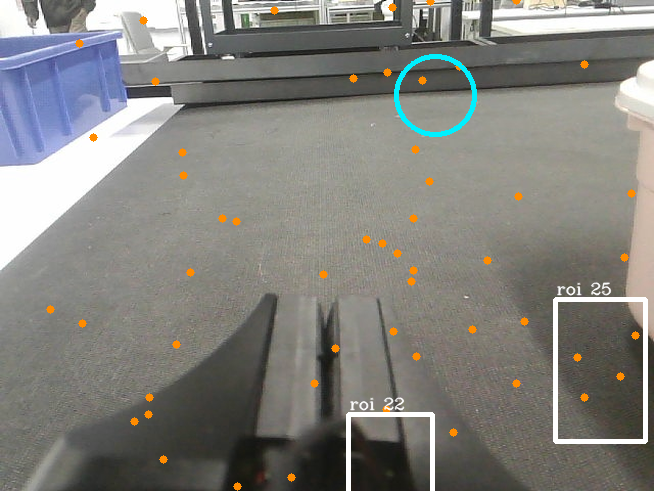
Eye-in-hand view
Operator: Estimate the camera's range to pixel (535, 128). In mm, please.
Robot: 722
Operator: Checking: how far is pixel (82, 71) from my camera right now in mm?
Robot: 879
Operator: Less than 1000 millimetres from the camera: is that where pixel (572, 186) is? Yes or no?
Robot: yes
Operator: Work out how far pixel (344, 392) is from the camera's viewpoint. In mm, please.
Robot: 82
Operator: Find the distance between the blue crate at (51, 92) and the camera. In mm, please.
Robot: 806
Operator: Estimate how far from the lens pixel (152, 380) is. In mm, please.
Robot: 302
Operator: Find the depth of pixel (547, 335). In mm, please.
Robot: 315
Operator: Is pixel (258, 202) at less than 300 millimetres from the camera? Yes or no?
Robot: no
